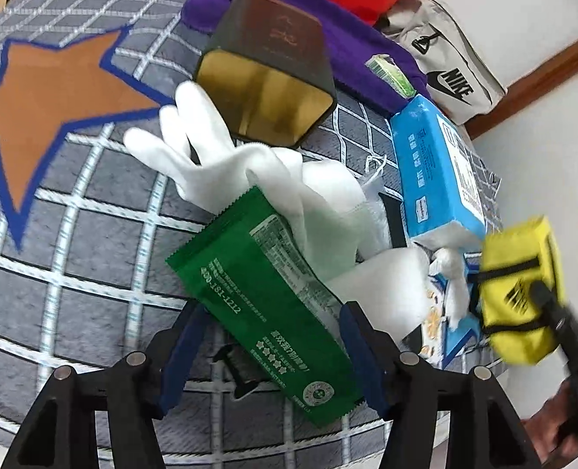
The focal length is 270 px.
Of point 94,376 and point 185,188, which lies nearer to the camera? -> point 94,376
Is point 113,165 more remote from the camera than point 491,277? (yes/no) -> no
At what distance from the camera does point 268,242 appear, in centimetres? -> 10.8 cm
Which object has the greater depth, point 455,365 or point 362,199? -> point 455,365
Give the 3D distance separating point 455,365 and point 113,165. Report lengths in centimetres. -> 33.8 cm
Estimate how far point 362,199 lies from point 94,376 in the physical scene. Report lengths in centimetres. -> 15.8 cm
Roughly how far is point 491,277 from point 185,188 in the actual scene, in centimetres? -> 21.5 cm
